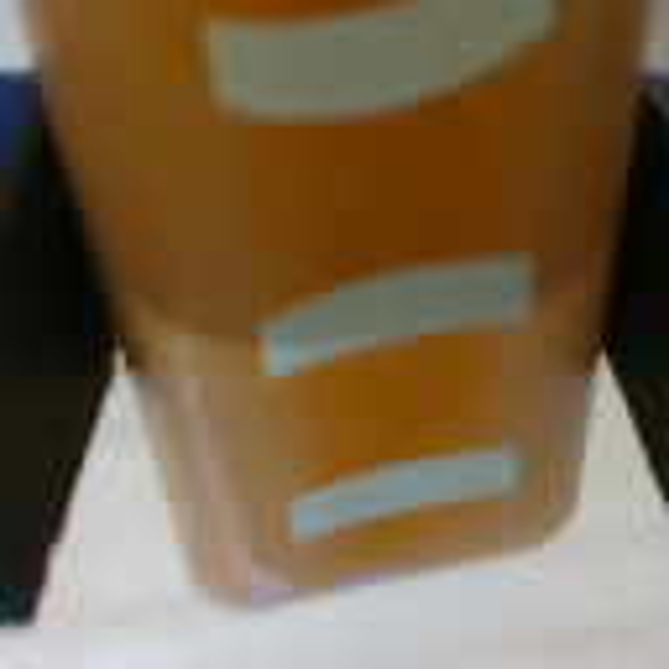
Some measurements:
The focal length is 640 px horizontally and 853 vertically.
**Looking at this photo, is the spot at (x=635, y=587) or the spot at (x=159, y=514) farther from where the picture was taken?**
spot at (x=635, y=587)

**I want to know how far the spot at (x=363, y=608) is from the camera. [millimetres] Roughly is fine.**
156

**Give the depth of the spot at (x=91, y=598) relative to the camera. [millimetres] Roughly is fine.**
145

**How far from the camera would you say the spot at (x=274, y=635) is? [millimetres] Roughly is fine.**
158

